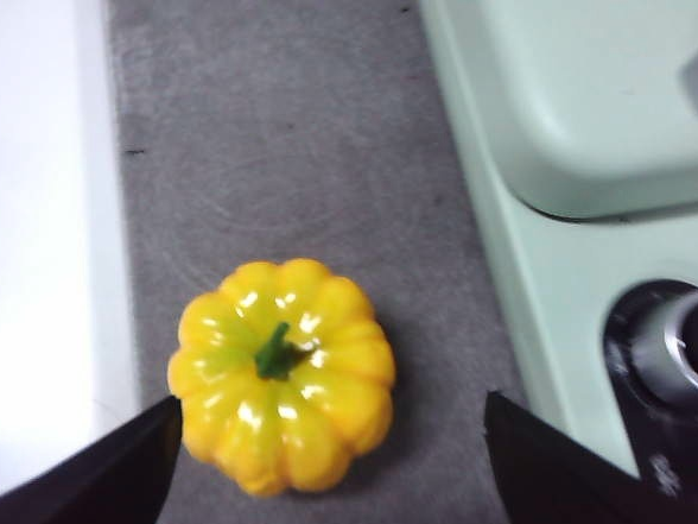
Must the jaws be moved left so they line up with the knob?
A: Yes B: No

B

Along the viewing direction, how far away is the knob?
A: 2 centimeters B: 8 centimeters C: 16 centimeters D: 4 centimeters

C

